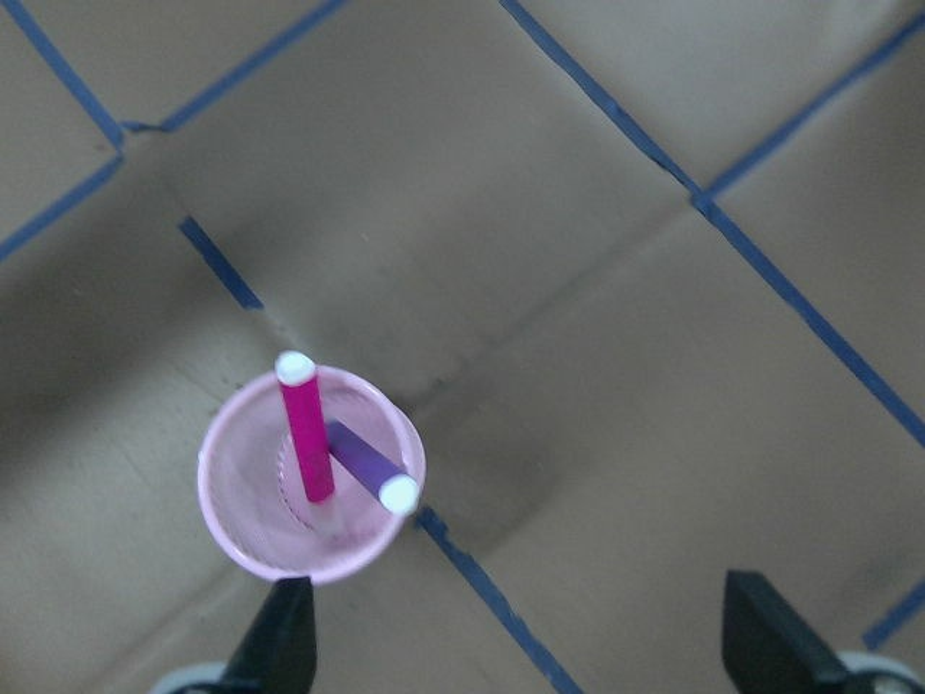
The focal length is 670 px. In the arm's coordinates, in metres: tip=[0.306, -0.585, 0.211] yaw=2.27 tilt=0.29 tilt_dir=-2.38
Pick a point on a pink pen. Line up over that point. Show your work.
Pink pen: at (297, 375)
Where the gripper would land: (497, 530)
Offset right in the picture ≈ -0.079 m
Offset up in the picture ≈ 0.069 m
Picture right, in the arm's axes = (cos(yaw), sin(yaw)) = (cos(2.27), sin(2.27)) = (-0.644, 0.765)
Picture up, in the arm's axes = (-sin(yaw), cos(yaw)) = (-0.765, -0.644)
Move = offset right × picture right + offset up × picture up = -0.079 × (-0.644, 0.765) + 0.069 × (-0.765, -0.644) = (-0.002, -0.105) m
Goal = tip + move = (0.306, -0.585) + (-0.002, -0.105) = (0.304, -0.690) m
Length of the move = √((-0.002)² + (-0.105)²) = 0.105 m
Lined up before the move (within 0.02 m)? 0.105 ≥ 0.02, so no
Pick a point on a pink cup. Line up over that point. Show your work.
Pink cup: at (255, 506)
Where the gripper would land: (497, 530)
Offset right in the picture ≈ -0.112 m
Offset up in the picture ≈ 0.017 m
Picture right, in the arm's axes = (cos(yaw), sin(yaw)) = (cos(2.27), sin(2.27)) = (-0.644, 0.765)
Picture up, in the arm's axes = (-sin(yaw), cos(yaw)) = (-0.765, -0.644)
Move = offset right × picture right + offset up × picture up = -0.112 × (-0.644, 0.765) + 0.017 × (-0.765, -0.644) = (0.059, -0.097) m
Goal = tip + move = (0.306, -0.585) + (0.059, -0.097) = (0.365, -0.682) m
Length of the move = √(0.059² + (-0.097)²) = 0.114 m
Lined up before the move (within 0.02 m)? 0.114 ≥ 0.02, so no
